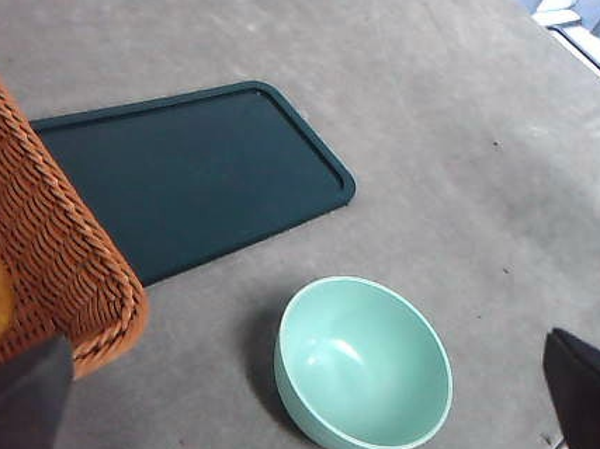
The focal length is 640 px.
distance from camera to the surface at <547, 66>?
approx. 36.4 inches

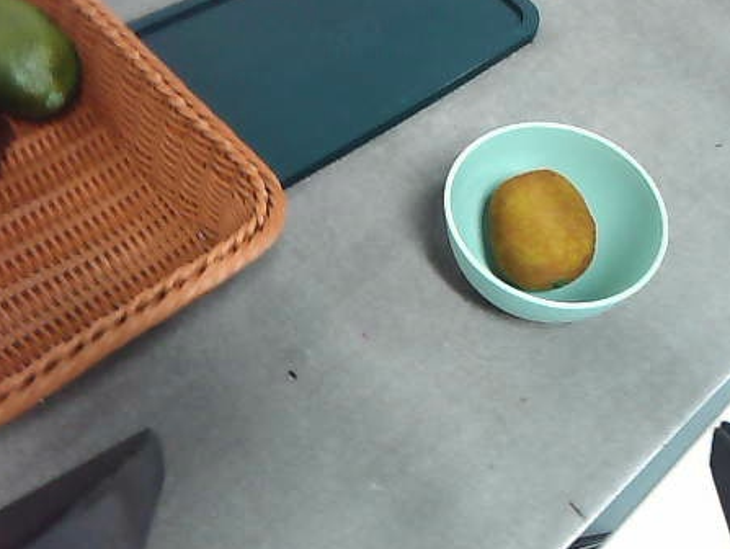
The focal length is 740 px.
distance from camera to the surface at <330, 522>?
approx. 13.8 inches

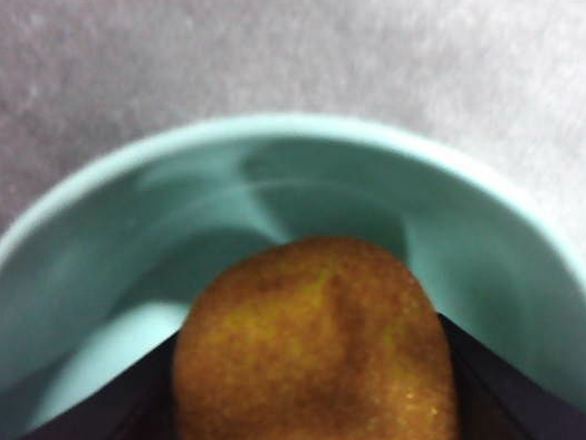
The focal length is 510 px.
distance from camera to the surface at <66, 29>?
approx. 4.9 inches

